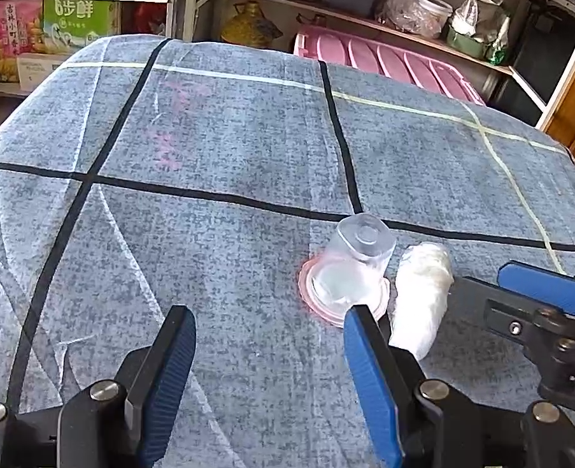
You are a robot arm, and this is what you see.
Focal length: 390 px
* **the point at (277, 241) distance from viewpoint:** 207 mm.
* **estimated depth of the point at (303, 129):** 287 mm.
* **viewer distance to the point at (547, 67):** 941 mm.
